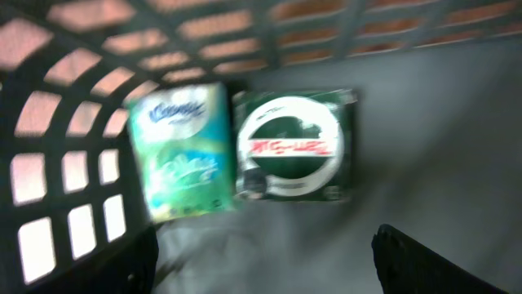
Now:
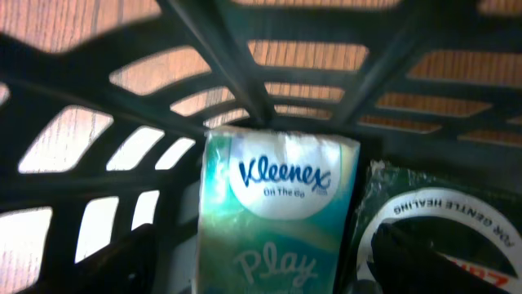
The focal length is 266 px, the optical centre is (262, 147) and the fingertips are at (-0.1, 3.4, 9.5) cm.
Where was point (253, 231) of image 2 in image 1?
[168, 149]
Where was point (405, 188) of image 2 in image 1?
[259, 103]
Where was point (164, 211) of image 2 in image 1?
[126, 165]
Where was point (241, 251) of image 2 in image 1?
[165, 163]
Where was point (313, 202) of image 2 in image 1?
[198, 123]
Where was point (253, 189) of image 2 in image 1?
[159, 124]
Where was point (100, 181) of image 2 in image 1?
[67, 142]
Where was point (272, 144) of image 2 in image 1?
[165, 96]
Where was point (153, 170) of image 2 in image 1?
[104, 132]
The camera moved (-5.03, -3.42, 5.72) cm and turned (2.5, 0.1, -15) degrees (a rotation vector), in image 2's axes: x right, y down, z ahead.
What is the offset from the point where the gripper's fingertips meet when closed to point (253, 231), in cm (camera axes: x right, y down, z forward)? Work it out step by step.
Same point in image 1: (168, 149)
Lens distortion: small
With the camera's turn undone = (168, 149) rotated by (-2.5, -0.1, 15) degrees = (169, 136)
Shift in y = 136 − 231 = -95 px
Pixels from centre = 136 − 147 = -11 px
Depth = (focal length × move down − pixels from centre × move ahead) ÷ shift = (266 × (-3.42) − (-11) × 5.72) ÷ (-95) = (-909.72 − (-62.92)) ÷ (-95) = -846.8 ÷ (-95) = 8.9 cm
Right of the camera = (x − centre x) × depth ÷ focal length = (253 − 262) × 8.9 ÷ 266 = -0.3 cm
Down from the camera = (y − centre y) × depth ÷ focal length = (231 − 147) × 8.9 ÷ 266 = 2.8 cm
Offset = (right, down, depth) − fingertips = (-0.3, 2.8, 8.9) − (-0.1, 3.4, 9.5) = (-0.2, -0.6, -0.6) cm
If I closed now, would that point be between the fingertips? yes
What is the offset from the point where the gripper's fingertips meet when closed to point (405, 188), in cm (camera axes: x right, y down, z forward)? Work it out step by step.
Same point in image 1: (259, 103)
Lens distortion: small
With the camera's turn undone = (259, 103) rotated by (-2.5, -0.1, 15) degrees = (268, 115)
Shift in x = 268 − 405 = -137 px
Pixels from centre = 268 − 262 = 6 px
Depth = (focal length × move right − pixels from centre × move ahead) ÷ shift = (266 × (-5.03) − 6 × 5.72) ÷ (-137) = (-1337.98 − 34.32) ÷ (-137) = -1372.3 ÷ (-137) = 10.0 cm
Right of the camera = (x − centre x) × depth ÷ focal length = (405 − 262) × 10.0 ÷ 266 = 5.4 cm
Down from the camera = (y − centre y) × depth ÷ focal length = (188 − 147) × 10.0 ÷ 266 = 1.5 cm
Offset = (right, down, depth) − fingertips = (5.4, 1.5, 10.0) − (-0.1, 3.4, 9.5) = (5.5, -1.9, 0.5) cm
If I closed now, would that point be between the fingertips? no
